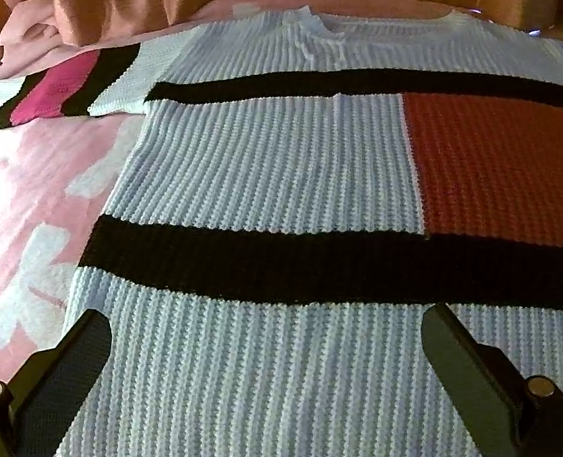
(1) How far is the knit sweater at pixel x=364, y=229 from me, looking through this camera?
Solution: about 23.1 cm
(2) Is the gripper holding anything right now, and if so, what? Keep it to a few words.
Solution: No, it's holding nothing
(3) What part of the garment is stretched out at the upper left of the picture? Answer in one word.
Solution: Sleeve
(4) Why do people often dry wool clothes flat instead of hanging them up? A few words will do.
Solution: To keep them from stretching
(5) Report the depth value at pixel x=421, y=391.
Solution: about 17.0 cm
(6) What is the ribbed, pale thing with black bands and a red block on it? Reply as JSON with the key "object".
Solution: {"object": "sweater"}
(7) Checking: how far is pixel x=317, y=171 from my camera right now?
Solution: about 26.3 cm
